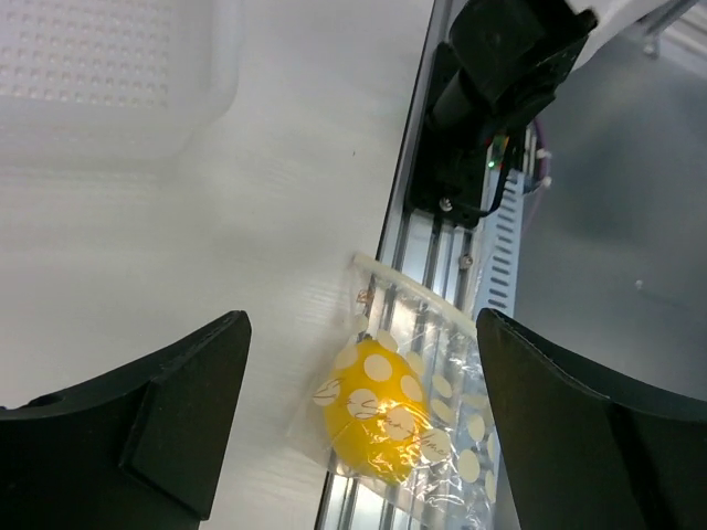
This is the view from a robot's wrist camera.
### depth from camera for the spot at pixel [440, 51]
The depth is 0.435 meters.

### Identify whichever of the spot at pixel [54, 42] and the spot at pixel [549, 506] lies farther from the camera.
The spot at pixel [54, 42] is further.

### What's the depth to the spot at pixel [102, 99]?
Estimated at 0.318 meters.

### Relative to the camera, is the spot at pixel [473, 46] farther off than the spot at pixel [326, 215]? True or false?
false

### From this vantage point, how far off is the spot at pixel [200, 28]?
0.360 meters, roughly.

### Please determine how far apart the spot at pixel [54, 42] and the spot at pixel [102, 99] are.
Roughly 0.059 meters in a straight line.

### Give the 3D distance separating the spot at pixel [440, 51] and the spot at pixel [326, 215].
It comes to 0.223 meters.

